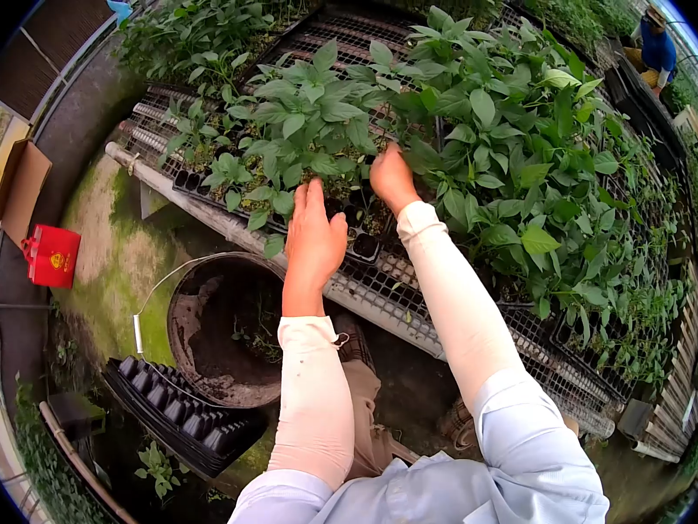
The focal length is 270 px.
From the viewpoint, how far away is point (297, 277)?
11.55 inches

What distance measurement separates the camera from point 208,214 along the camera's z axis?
0.566 m

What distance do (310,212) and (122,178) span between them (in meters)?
1.287

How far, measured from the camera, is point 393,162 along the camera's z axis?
37.2 centimetres

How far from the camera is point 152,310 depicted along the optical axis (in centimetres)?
84.0

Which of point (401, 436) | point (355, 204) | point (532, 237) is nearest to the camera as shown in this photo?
point (532, 237)

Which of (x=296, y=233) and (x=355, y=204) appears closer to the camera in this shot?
(x=296, y=233)

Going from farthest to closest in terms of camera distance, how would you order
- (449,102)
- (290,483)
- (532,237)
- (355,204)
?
(355,204) → (449,102) → (532,237) → (290,483)

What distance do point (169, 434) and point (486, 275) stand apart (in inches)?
25.11

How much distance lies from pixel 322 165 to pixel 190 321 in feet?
1.550

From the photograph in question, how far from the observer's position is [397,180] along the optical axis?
1.198ft

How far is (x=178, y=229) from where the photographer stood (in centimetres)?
86.8

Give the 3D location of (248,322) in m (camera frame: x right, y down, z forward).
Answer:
(-0.314, 0.187, 0.779)

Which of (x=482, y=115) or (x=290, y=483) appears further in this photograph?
(x=482, y=115)

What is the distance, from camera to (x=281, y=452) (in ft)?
0.762

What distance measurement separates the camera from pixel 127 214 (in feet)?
2.998

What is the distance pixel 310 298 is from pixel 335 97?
26.8 cm

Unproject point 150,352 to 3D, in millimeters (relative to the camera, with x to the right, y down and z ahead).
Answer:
(-804, 358, 816)

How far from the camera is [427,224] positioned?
1.099 feet

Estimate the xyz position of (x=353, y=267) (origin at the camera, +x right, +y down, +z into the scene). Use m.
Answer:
(0.010, 0.011, 0.545)

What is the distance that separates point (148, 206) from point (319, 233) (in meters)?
0.768

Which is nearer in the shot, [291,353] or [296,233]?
[291,353]

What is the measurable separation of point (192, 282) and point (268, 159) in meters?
0.322
